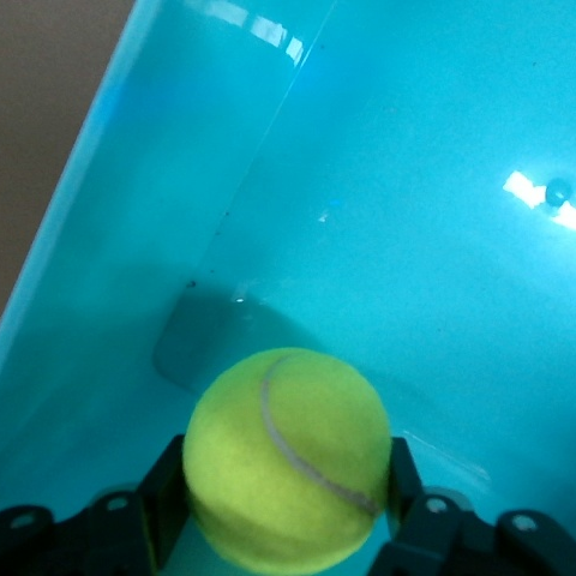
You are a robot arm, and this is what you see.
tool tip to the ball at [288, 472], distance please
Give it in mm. 54 millimetres.
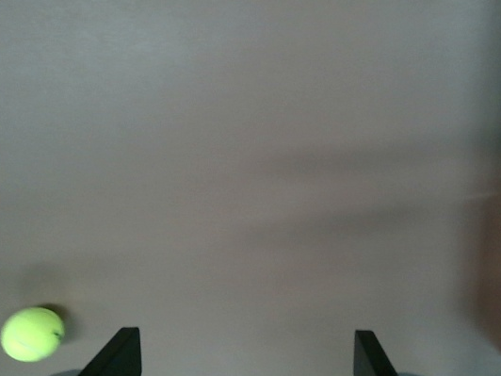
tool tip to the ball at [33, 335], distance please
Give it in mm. 399 millimetres.
